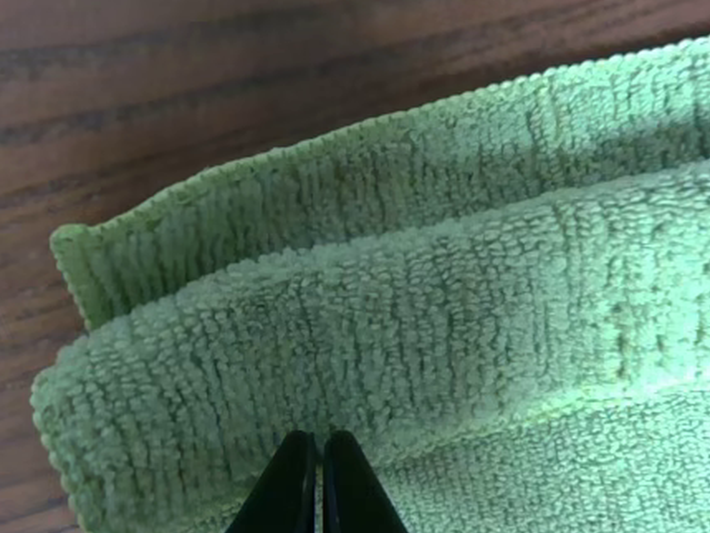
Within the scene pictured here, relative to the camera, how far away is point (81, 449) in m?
0.087

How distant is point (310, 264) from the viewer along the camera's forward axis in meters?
0.093

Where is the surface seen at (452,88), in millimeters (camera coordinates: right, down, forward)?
(20, -37, 114)

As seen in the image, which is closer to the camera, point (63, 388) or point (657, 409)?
point (63, 388)

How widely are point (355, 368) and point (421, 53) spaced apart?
67 mm

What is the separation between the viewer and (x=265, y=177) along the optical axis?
0.339ft

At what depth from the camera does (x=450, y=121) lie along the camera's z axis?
10.6cm

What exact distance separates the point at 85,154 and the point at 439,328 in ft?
0.260

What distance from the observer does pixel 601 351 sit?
9.7 centimetres

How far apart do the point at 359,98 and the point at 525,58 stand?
0.036 meters

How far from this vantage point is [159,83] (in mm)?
109

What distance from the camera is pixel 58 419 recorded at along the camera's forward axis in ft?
0.281

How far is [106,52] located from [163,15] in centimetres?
1.4

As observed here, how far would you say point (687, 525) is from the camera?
4.19 inches

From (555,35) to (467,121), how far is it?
0.030 metres

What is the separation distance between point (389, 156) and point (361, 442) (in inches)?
2.12

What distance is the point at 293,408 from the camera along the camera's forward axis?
92 millimetres

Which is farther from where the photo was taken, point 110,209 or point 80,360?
point 110,209

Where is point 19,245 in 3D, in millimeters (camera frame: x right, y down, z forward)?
(-69, -4, 106)

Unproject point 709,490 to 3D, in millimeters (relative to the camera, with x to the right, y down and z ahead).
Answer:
(67, 43, 107)

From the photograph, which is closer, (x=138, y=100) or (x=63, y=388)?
(x=63, y=388)
